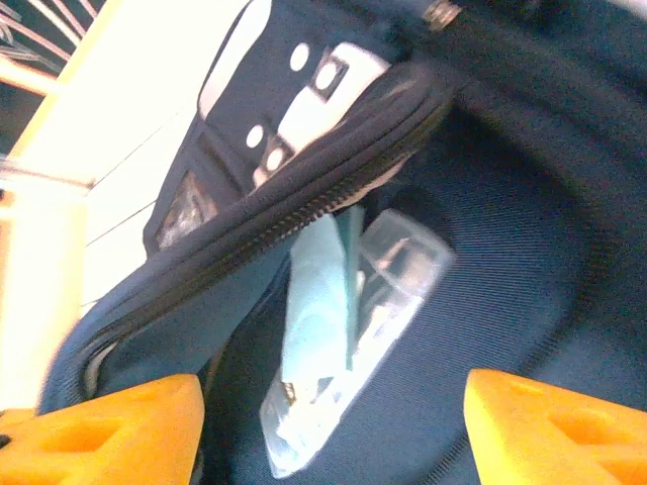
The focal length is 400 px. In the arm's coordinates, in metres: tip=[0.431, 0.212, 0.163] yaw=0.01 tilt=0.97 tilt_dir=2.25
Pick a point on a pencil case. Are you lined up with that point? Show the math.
Pencil case: pixel (350, 332)
Where the gripper would land if lowered straight down: (461, 375)
Offset right in the image ~ -0.051 m
Offset up in the image ~ 0.017 m
Image right, in the arm's axes = (cos(yaw), sin(yaw)) = (cos(0.01), sin(0.01)) = (1.000, 0.010)
Image up, in the arm's axes = (-sin(yaw), cos(yaw)) = (-0.010, 1.000)
Move = offset right * image right + offset up * image up = -0.051 * (1.000, 0.010) + 0.017 * (-0.010, 1.000) = (-0.051, 0.016) m
Goal = tip + move = (0.431, 0.212) + (-0.051, 0.016) = (0.380, 0.228) m
Length of the move = sqrt((-0.051)**2 + 0.016**2) = 0.053 m
Lined up (within 0.02 m)? 0.053 >= 0.02, so no
